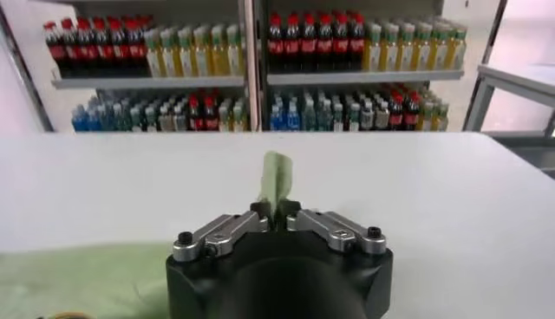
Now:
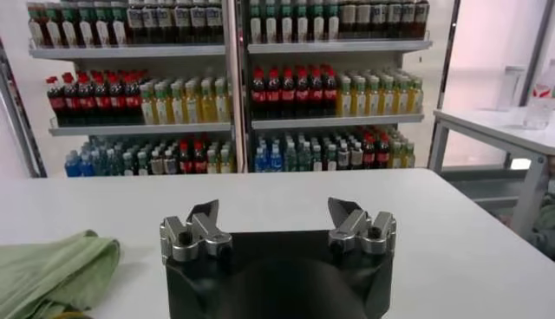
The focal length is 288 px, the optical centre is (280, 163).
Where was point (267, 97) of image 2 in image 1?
[285, 48]
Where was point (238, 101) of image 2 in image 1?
[253, 55]
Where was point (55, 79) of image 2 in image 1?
[54, 24]
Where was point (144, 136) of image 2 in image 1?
[152, 91]
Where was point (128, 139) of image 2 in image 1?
[136, 94]
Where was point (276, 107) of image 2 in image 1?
[294, 59]
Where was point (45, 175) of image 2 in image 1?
[52, 130]
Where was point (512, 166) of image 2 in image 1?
[553, 134]
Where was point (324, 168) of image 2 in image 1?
[346, 129]
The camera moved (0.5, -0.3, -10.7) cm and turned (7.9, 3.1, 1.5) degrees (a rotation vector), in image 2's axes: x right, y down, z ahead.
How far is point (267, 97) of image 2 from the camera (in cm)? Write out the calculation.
Match in image 1: (285, 48)
Lens distortion: small
Corrected for the turn = (285, 48) rotated by (-7.9, -3.1, -1.5) degrees = (267, 92)
Shift in y = 92 - 97 = -5 px, too small to triangulate
Estimated depth ≈ 142.1 cm
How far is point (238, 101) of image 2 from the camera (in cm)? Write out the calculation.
Match in image 1: (253, 55)
Lens distortion: small
Corrected for the turn = (253, 55) rotated by (-7.9, -3.1, -1.5) degrees = (236, 99)
Shift in x = 236 - 238 = -2 px, too small to triangulate
Estimated depth ≈ 126.8 cm
